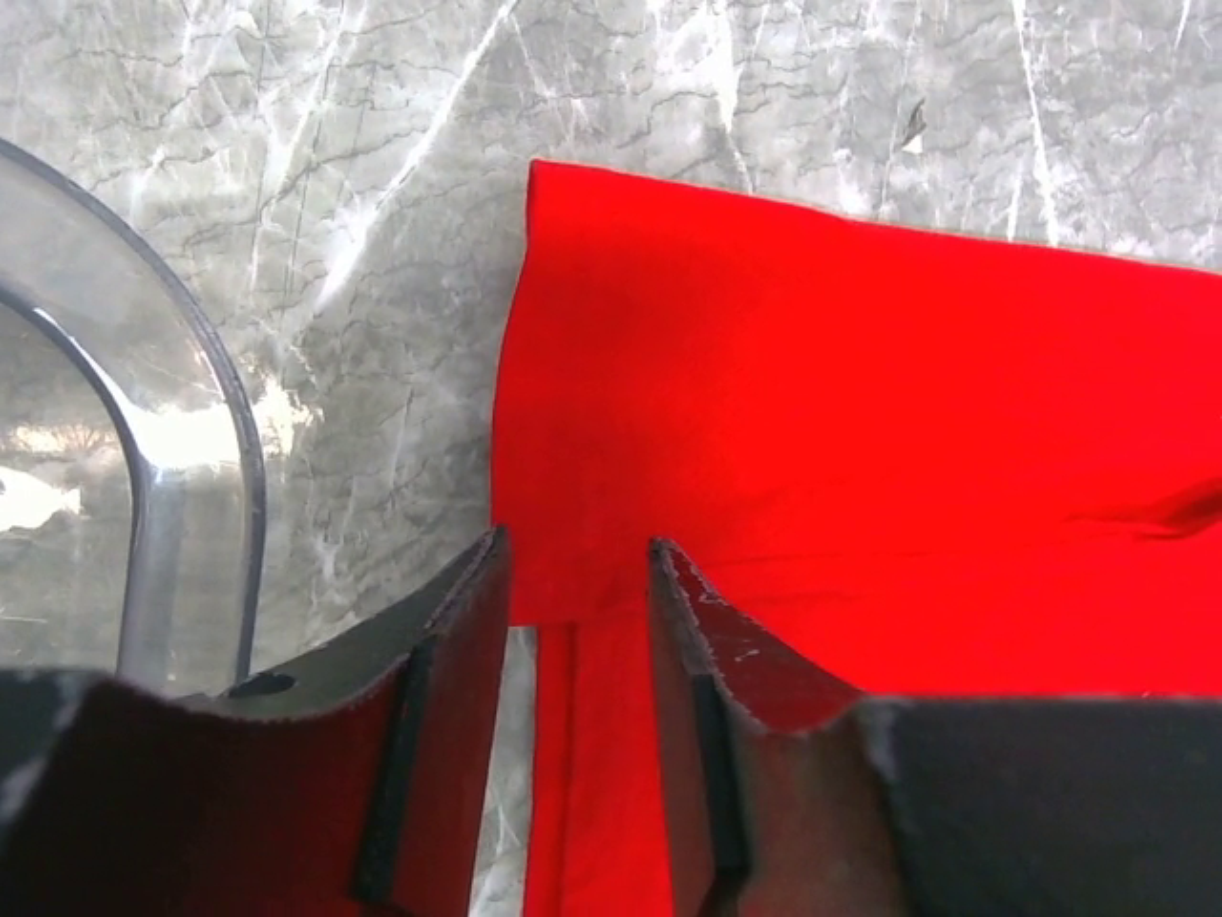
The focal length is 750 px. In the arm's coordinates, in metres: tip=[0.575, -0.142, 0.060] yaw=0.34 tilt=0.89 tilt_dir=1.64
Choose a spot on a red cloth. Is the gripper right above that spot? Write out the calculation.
Red cloth: at (930, 449)
Going straight down, the gripper lands at: (539, 530)
Gap right in the image ~ 0.113 m
Gap up in the image ~ 0.020 m
Image right, in the arm's axes = (cos(yaw), sin(yaw)) = (cos(0.34), sin(0.34)) = (0.943, 0.333)
Image up, in the arm's axes = (-sin(yaw), cos(yaw)) = (-0.333, 0.943)
Move = gap right * image right + gap up * image up = 0.113 * (0.943, 0.333) + 0.020 * (-0.333, 0.943) = (0.100, 0.056) m
Goal = tip + move = (0.575, -0.142) + (0.100, 0.056) = (0.675, -0.086) m
Distance to move = sqrt(0.100**2 + 0.056**2) = 0.115 m
Lined up (within 0.02 m)? 0.115 >= 0.02, so no
